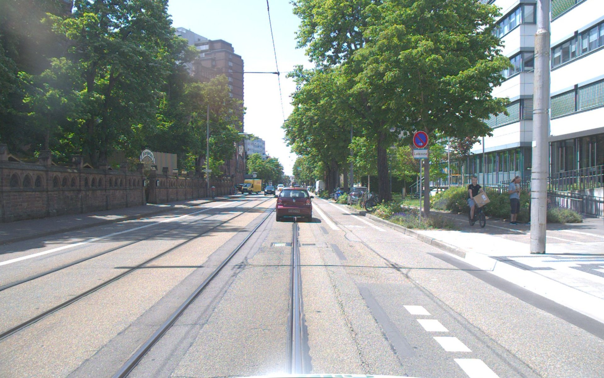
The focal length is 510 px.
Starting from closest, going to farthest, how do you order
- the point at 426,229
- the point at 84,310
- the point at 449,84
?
the point at 84,310 < the point at 426,229 < the point at 449,84

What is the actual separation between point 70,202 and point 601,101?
28.7 metres

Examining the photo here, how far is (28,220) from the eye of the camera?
813 inches

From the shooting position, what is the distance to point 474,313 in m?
6.39

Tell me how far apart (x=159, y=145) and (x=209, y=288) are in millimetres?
49652

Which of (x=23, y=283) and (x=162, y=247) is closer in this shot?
(x=23, y=283)

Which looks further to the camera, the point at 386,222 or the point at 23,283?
the point at 386,222

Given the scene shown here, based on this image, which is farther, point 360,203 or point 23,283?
point 360,203

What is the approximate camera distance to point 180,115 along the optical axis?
54.7 m

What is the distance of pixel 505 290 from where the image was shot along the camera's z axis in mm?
7952

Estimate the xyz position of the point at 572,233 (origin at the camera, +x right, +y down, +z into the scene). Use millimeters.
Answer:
(8043, 1359, 15366)

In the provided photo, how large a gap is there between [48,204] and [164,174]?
2136 cm

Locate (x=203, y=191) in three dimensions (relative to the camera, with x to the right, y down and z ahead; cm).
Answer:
(-1242, 62, 6105)

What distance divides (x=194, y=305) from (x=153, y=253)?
5596 mm

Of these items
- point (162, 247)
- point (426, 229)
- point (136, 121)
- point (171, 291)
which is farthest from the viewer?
point (136, 121)

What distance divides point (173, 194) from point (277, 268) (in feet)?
125

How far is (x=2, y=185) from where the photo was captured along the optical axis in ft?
62.6

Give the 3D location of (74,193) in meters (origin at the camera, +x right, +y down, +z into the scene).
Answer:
(-11.61, 0.34, 25.33)

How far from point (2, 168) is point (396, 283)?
17011 millimetres

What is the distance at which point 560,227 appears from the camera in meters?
17.2

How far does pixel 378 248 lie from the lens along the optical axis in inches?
516

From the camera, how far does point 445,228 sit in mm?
17909

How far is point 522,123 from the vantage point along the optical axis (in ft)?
113
